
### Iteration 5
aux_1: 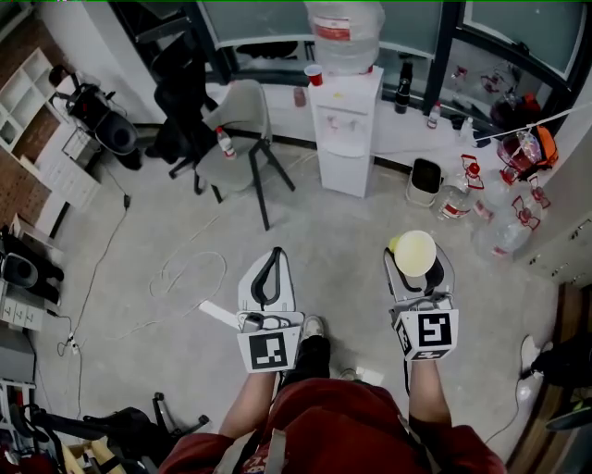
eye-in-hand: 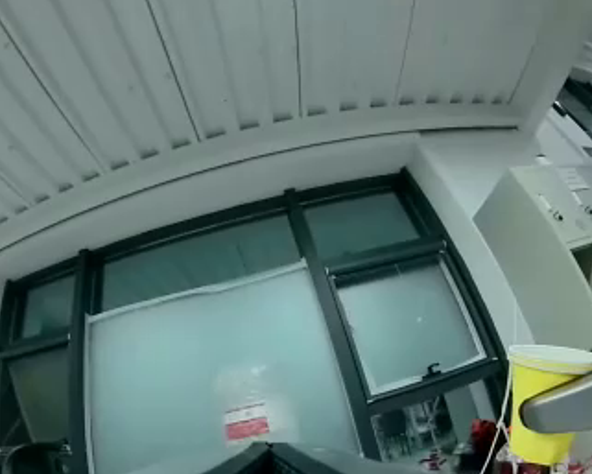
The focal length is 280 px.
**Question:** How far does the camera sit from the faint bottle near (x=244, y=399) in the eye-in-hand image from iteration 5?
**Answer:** about 77 cm


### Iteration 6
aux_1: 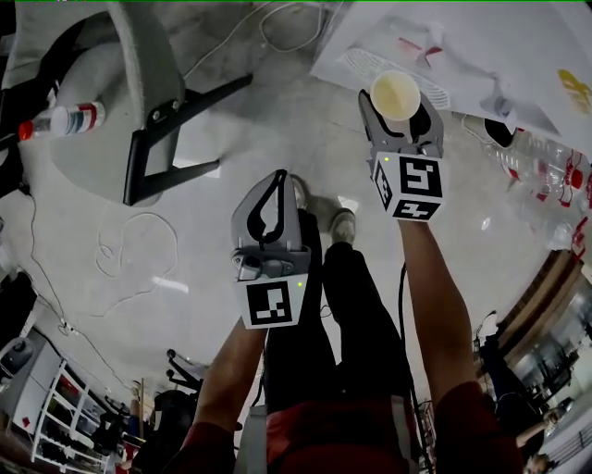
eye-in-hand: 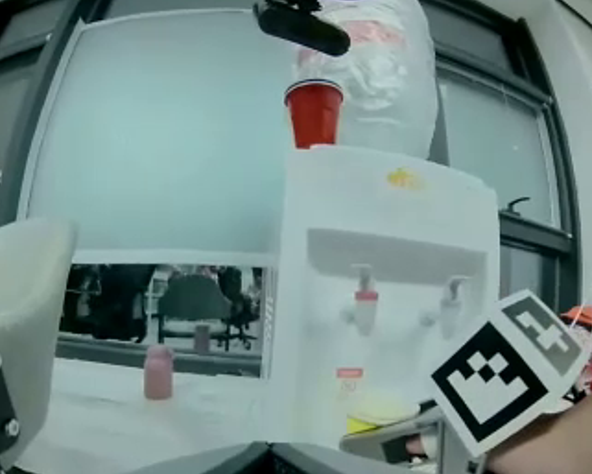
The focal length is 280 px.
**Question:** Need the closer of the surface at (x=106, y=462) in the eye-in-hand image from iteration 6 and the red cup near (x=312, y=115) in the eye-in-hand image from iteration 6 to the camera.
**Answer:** the red cup near (x=312, y=115) in the eye-in-hand image from iteration 6

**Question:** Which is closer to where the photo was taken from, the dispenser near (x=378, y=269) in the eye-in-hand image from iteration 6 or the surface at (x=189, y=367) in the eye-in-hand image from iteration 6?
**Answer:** the dispenser near (x=378, y=269) in the eye-in-hand image from iteration 6

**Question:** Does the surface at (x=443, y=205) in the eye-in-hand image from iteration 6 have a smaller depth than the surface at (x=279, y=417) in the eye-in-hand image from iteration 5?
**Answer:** yes

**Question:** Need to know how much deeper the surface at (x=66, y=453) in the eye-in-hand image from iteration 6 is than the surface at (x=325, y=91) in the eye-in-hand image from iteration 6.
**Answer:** about 11 cm

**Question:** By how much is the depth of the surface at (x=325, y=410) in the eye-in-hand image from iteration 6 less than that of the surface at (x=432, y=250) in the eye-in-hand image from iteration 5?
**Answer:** 148 cm

